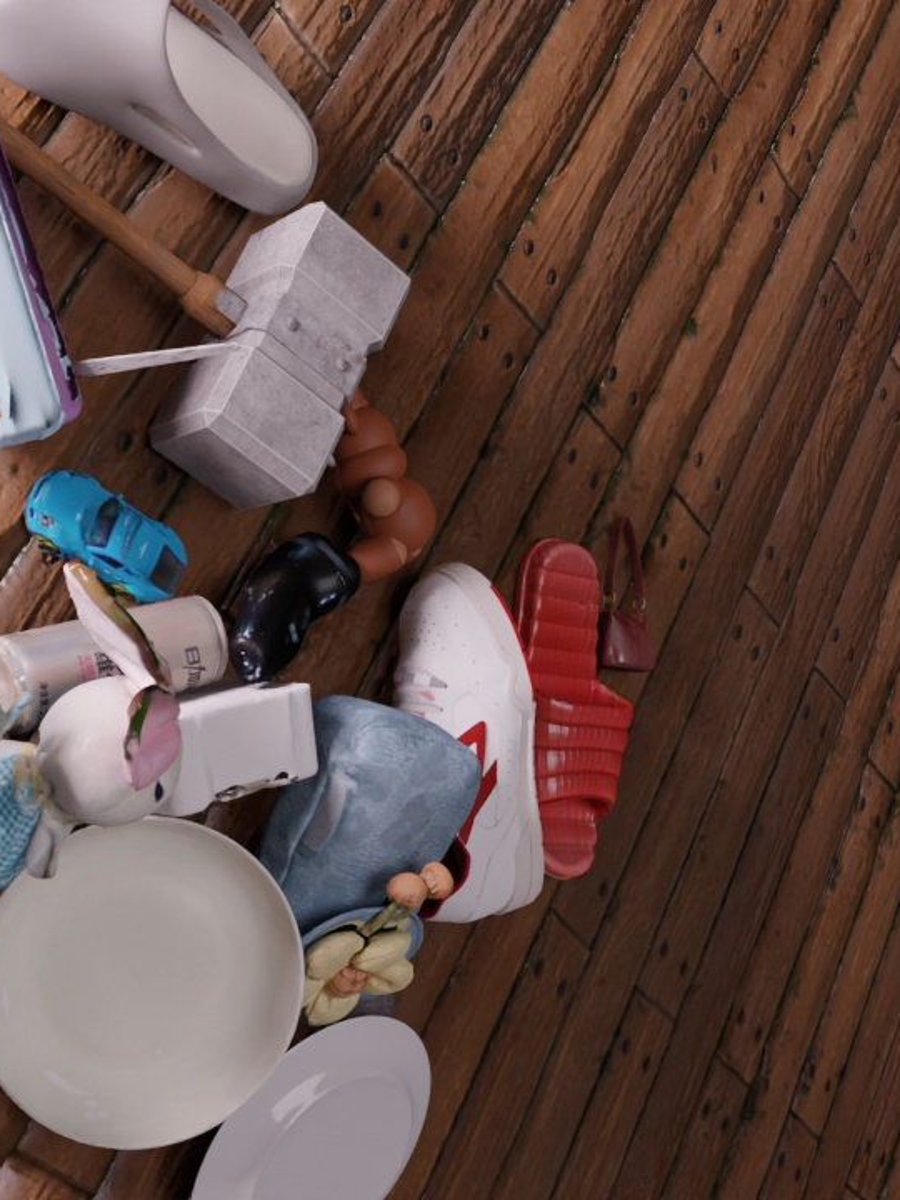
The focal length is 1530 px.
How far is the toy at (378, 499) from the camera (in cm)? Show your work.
Edges: (358, 392), (391, 576)
Actual size across the view ~ 11.9 cm
Apparent size = sqrt((391 - 358)**2 + (576 - 392)**2) = 187 px
Distance from the camera = focal length * actual size / apparent size = 1530 * 11.9 / 187 = 97.4 cm
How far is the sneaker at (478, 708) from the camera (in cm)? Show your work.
Edges: (444, 563), (503, 914)
Actual size across the view ~ 23.3 cm
Apparent size = sqrt((503 - 444)**2 + (914 - 563)**2) = 356 px
Distance from the camera = focal length * actual size / apparent size = 1530 * 23.3 / 356 = 100.1 cm
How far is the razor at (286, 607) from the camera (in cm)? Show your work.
Edges: (343, 550), (232, 672)
Actual size across the view ~ 9.8 cm
Apparent size = sqrt((343 - 232)**2 + (672 - 550)**2) = 165 px
Distance from the camera = focal length * actual size / apparent size = 1530 * 9.8 / 165 = 90.9 cm
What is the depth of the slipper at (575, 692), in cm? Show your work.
Edges: (543, 540), (582, 875)
Actual size across the view ~ 24.4 cm
Apparent size = sqrt((582 - 543)**2 + (875 - 540)**2) = 337 px
Distance from the camera = focal length * actual size / apparent size = 1530 * 24.4 / 337 = 110.8 cm
